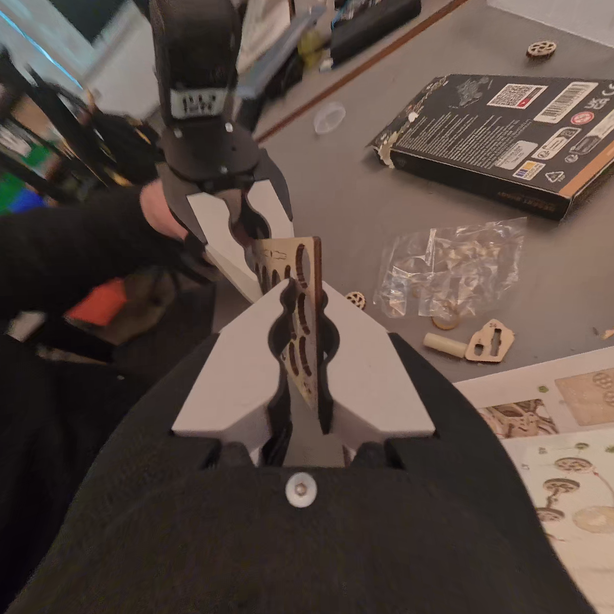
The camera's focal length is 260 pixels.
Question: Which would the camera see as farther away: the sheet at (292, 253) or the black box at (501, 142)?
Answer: the black box

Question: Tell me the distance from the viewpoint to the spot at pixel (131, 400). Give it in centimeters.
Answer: approximately 29.1 cm

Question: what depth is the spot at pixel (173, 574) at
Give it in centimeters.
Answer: approximately 4.0 cm

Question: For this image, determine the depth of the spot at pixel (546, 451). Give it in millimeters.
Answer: approximately 130 mm

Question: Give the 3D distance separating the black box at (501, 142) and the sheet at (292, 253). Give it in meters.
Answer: approximately 0.195 m

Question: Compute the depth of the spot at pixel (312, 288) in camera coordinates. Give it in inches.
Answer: approximately 4.7 in

